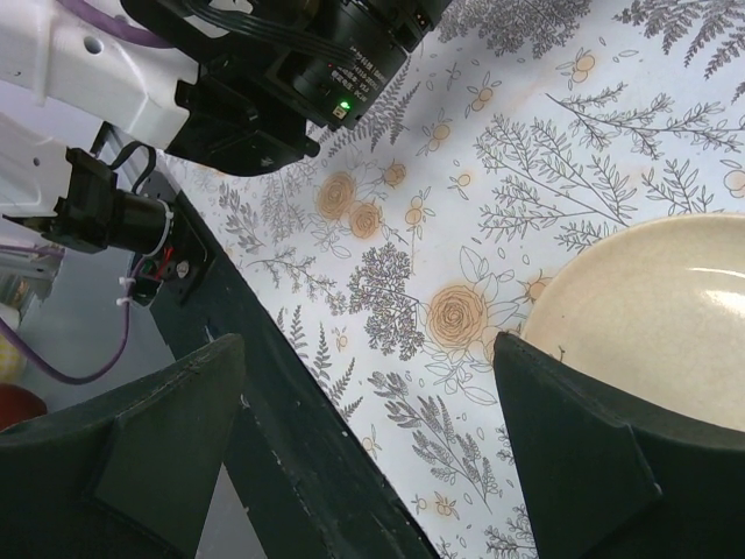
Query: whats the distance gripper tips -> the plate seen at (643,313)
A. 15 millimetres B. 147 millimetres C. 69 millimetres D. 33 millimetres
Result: B
